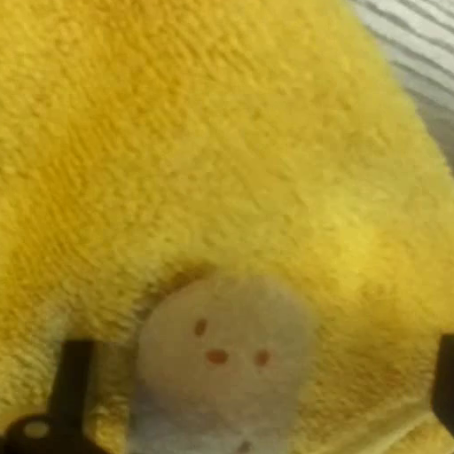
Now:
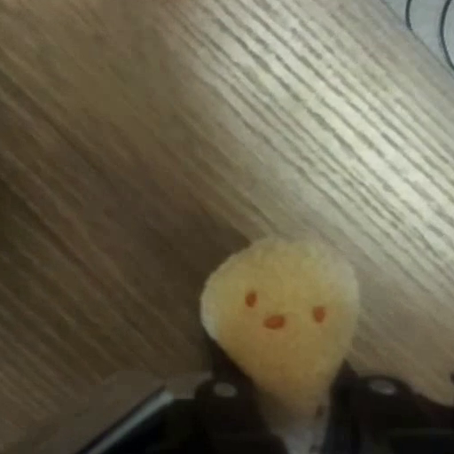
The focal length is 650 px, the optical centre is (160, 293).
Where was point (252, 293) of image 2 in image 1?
moved
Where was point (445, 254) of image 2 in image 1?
out of view
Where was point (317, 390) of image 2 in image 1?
on the gripper
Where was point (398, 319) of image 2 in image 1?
out of view
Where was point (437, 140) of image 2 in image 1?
out of view
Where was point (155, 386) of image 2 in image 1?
on the gripper
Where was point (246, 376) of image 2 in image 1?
on the gripper
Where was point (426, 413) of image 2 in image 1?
on the gripper
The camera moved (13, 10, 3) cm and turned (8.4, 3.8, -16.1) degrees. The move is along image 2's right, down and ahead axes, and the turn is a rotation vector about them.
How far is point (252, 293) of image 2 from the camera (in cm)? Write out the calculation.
Same point in image 1: it moved, so can't triangulate
Estimated depth ≈ 14.9 cm
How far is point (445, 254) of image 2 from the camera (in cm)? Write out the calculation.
Same point in image 1: out of view, so can't triangulate
Estimated depth ≈ 18.9 cm
